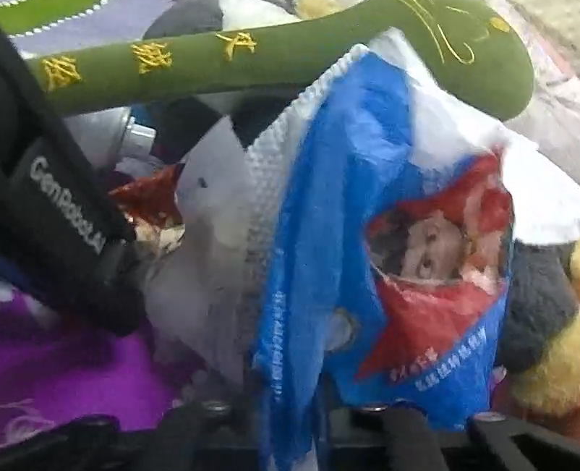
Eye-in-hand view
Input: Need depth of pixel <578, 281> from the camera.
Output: 26.4 cm
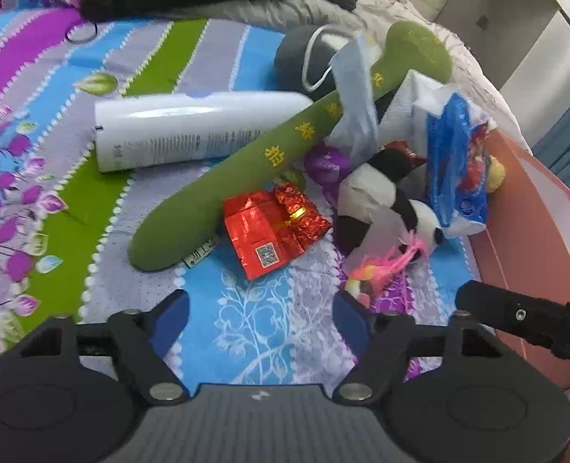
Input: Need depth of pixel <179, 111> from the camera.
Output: 22.7 cm
